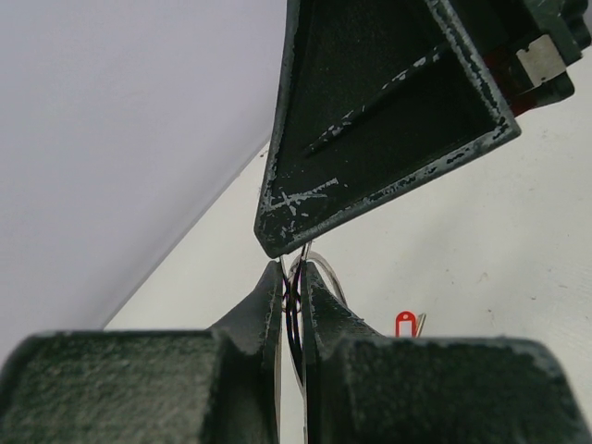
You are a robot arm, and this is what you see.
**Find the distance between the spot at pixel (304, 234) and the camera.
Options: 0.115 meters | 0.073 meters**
0.115 meters

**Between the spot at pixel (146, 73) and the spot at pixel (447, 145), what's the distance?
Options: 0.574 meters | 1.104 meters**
0.574 meters

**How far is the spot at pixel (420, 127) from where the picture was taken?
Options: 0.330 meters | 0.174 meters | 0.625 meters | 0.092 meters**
0.092 meters

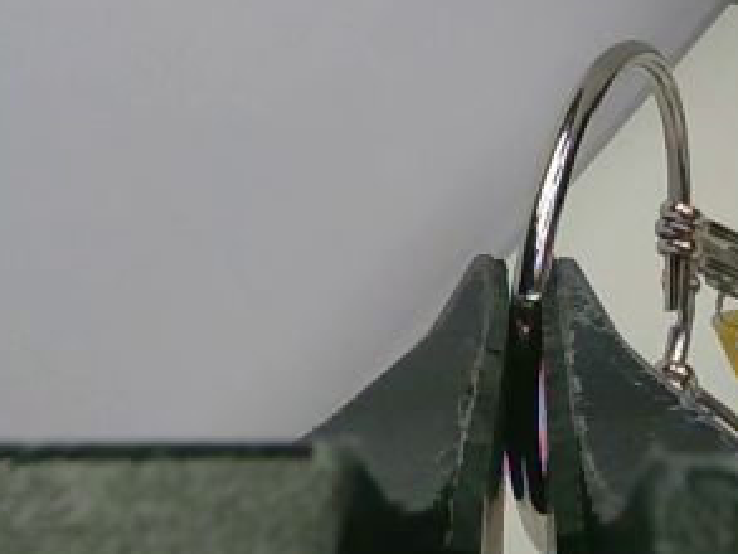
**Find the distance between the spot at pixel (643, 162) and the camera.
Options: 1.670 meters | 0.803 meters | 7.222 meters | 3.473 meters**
0.803 meters

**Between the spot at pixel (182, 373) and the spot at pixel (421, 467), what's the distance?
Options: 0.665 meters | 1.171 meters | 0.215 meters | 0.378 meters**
0.665 meters

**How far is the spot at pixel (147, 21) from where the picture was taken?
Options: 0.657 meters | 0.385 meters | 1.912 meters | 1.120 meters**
0.657 meters

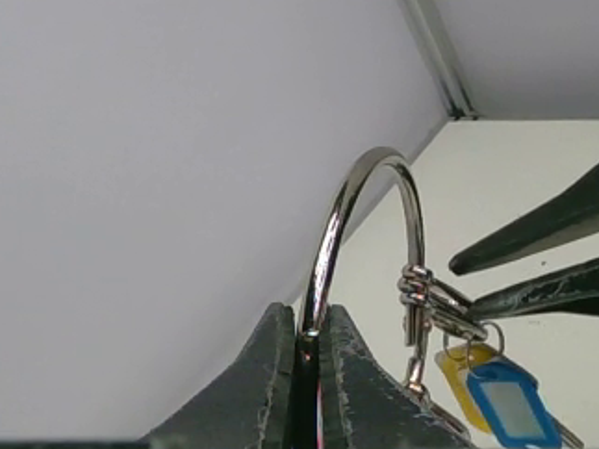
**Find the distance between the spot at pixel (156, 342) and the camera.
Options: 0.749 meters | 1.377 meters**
0.749 meters

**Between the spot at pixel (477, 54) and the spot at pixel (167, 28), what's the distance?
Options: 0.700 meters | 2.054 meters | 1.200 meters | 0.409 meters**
0.409 meters

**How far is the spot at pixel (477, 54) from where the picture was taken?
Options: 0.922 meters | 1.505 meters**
0.922 meters

